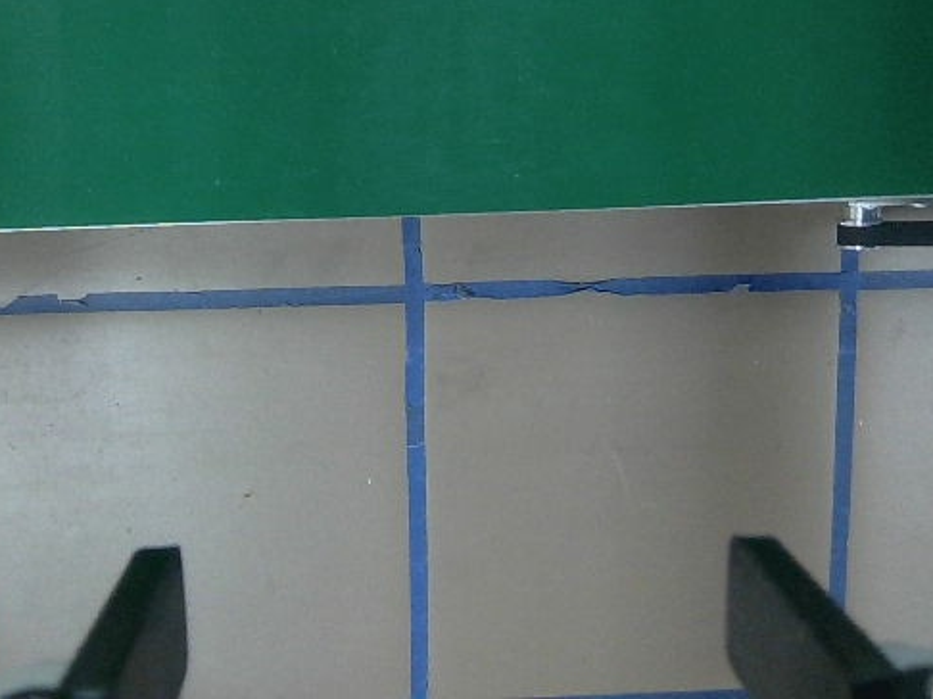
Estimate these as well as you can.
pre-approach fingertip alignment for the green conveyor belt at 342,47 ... Left: 3.1 centimeters, then up: 11.6 centimeters.
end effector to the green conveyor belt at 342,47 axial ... 25.5 centimeters.
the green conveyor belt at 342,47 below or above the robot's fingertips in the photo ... Above.
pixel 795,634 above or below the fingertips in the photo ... Below.
